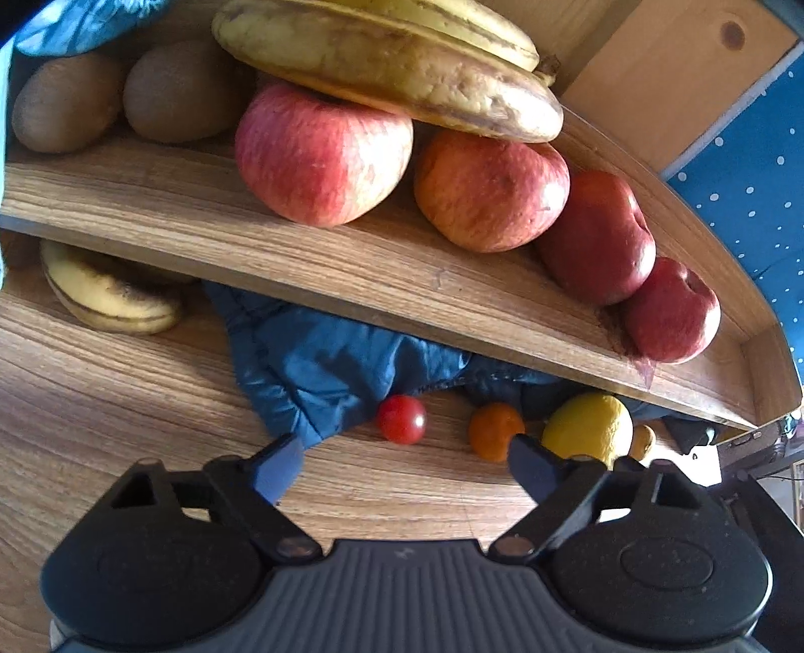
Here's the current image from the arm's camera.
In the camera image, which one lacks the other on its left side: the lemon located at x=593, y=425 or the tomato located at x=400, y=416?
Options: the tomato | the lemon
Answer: the tomato
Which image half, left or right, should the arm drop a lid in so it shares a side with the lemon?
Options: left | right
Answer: right
